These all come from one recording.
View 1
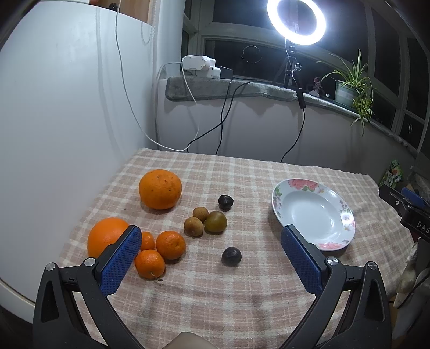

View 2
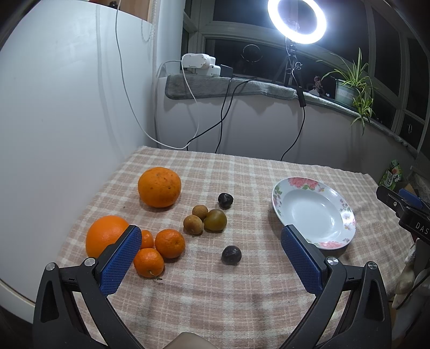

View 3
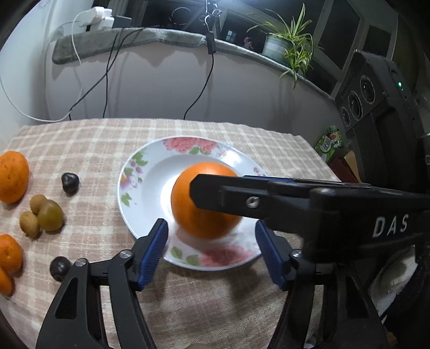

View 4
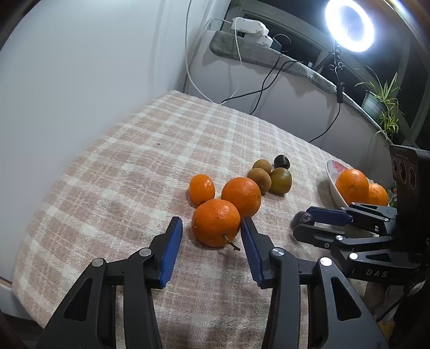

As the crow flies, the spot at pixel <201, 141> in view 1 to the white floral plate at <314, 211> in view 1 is 0.438 m.
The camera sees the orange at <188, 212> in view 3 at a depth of 0.103 m.
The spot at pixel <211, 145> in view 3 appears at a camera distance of 0.233 m.
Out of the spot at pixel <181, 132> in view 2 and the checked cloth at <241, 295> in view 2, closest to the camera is the checked cloth at <241, 295> in view 2.
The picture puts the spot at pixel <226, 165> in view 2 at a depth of 0.381 m.
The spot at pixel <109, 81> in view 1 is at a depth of 0.256 m.
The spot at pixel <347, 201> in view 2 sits 0.303 m from the camera.
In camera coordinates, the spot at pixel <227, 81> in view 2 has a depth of 0.445 m.
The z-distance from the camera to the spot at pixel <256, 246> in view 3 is 0.134 m.
